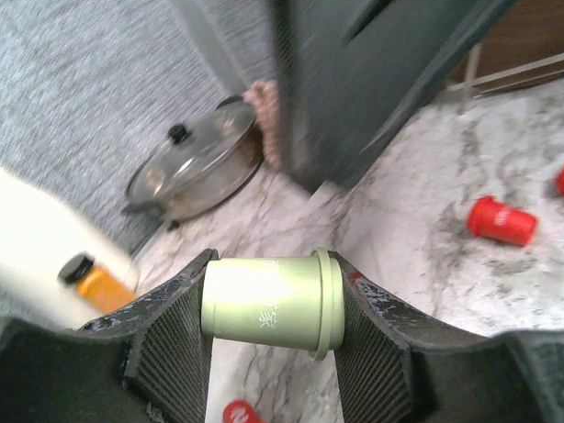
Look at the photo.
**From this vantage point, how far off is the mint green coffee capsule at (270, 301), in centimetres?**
Around 11.0 centimetres.

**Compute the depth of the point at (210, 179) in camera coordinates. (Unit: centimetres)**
54.5 centimetres, roughly.

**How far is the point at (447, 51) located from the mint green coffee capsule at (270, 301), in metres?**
The distance is about 0.082 metres.

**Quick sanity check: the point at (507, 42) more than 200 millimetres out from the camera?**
Yes.

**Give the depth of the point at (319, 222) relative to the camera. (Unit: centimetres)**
Somewhere near 43.4 centimetres.

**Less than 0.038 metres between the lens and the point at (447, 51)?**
No.

